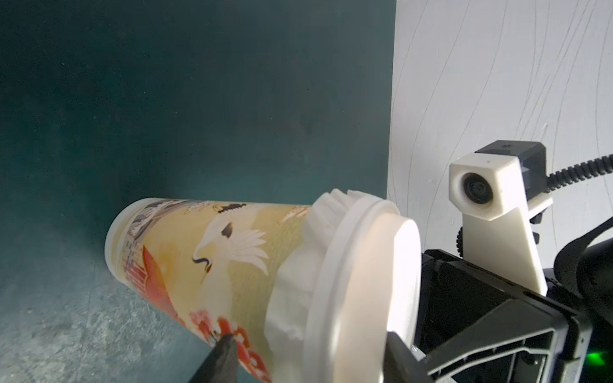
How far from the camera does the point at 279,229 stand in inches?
4.27

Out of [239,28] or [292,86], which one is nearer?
[239,28]

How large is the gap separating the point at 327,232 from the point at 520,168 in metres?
0.119

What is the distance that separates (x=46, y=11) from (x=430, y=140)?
0.677 m

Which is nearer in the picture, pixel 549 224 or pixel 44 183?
pixel 44 183

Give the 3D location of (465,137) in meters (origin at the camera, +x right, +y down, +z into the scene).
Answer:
(0.356, -0.114, 0.637)

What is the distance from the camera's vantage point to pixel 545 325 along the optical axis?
12.8cm

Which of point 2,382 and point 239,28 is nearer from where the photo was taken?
point 2,382

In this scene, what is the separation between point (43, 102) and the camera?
5.97 inches

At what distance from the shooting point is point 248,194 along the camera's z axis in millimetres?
288

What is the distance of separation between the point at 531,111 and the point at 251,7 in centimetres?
59.7

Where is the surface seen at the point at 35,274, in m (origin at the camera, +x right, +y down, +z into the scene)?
(-0.146, 0.042, 0.154)

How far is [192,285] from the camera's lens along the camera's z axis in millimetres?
120

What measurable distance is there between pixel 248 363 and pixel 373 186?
0.542 meters

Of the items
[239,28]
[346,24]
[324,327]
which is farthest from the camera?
[346,24]

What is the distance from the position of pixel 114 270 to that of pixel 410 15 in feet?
2.509

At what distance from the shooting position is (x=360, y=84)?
50.8 centimetres

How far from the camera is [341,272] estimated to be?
0.084 m

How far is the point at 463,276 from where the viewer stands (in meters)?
0.165

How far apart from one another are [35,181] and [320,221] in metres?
0.158

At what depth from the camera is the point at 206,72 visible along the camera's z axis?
0.772ft

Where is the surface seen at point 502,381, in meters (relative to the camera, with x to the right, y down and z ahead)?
(0.101, 0.092, 0.145)

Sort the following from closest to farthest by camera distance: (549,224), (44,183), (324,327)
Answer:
1. (324,327)
2. (44,183)
3. (549,224)
